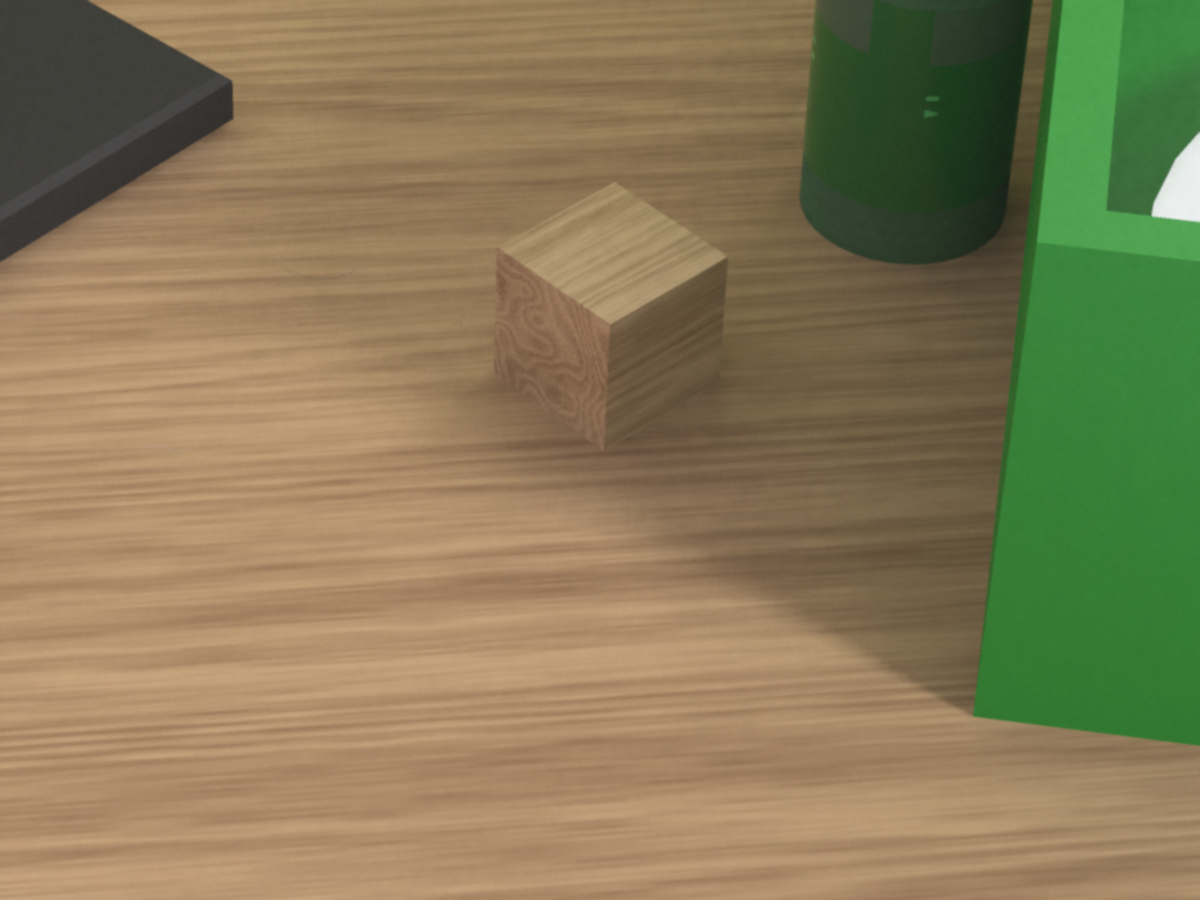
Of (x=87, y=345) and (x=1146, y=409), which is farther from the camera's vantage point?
(x=87, y=345)

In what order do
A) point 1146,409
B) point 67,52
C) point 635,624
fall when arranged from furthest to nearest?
point 67,52
point 635,624
point 1146,409

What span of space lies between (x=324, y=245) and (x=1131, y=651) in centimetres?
22.6

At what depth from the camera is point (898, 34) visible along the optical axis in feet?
2.851

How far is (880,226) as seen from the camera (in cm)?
90.3

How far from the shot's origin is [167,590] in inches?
32.19

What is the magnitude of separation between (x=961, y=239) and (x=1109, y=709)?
15.5 centimetres

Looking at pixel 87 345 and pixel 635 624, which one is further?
pixel 87 345

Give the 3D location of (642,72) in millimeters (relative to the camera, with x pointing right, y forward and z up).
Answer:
(10, 963, 91)

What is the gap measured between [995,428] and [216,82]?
20.3 cm

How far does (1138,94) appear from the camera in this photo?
3.143 feet

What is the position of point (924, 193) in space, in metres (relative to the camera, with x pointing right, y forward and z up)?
(0.073, 0.896, 0.058)

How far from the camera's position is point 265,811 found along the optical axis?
77.1cm

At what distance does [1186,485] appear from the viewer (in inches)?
29.57

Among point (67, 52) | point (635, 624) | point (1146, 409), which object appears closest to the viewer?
point (1146, 409)

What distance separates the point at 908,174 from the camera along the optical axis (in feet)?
2.928

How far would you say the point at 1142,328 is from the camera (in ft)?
2.391

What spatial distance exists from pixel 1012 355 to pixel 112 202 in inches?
8.23

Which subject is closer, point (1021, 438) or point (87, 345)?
point (1021, 438)

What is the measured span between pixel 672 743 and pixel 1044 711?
0.075 metres

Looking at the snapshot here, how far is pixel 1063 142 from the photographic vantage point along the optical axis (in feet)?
2.438

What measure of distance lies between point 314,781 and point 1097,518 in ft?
0.525

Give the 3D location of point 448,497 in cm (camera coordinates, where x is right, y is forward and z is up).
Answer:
(-3.2, 84.3, -1.0)
